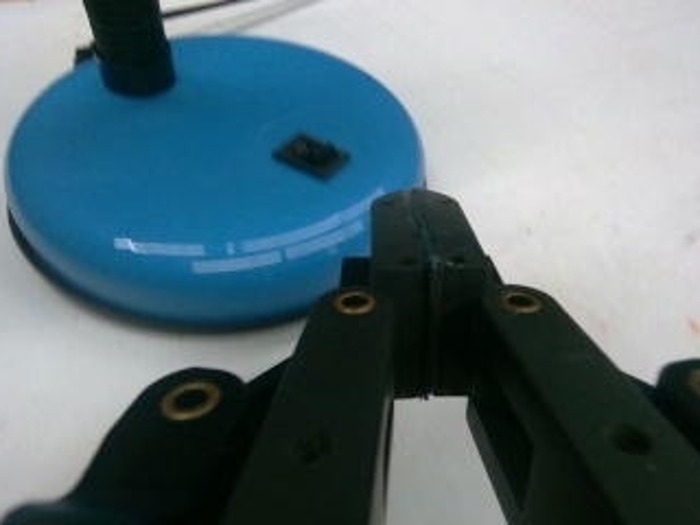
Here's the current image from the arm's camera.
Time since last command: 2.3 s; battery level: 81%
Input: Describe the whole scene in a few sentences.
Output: A black gripper with its fingers closed reaches in from the bottom of the view over a white surface. Just beyond it is a round, glossy blue base with a small black switch on top and a dark post rising from it. A dark cable runs along the surface behind the base.
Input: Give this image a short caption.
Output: Black gripper near a round blue base
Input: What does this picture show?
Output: It shows a black robot gripper in front of a round blue base, which looks like the bottom of a desk lamp, on a white surface.
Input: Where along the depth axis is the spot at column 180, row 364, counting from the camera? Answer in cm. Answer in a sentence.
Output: The camera is 13.6 centimeters from the spot at column 180, row 364.
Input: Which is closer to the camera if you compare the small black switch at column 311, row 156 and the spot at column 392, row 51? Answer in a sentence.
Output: The small black switch at column 311, row 156 is the nearer one.
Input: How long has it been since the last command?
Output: It has been 2.3 s since the last command.
